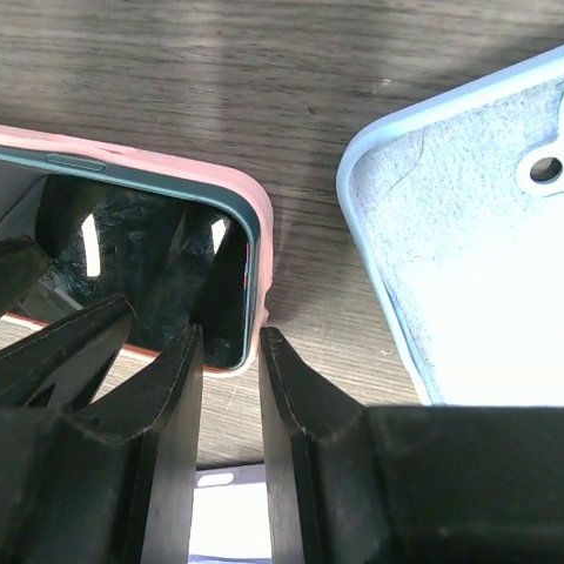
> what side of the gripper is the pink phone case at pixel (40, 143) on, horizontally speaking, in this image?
left
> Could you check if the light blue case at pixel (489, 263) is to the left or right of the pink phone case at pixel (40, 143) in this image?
right
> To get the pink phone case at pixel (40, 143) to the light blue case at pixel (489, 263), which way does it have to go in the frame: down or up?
down
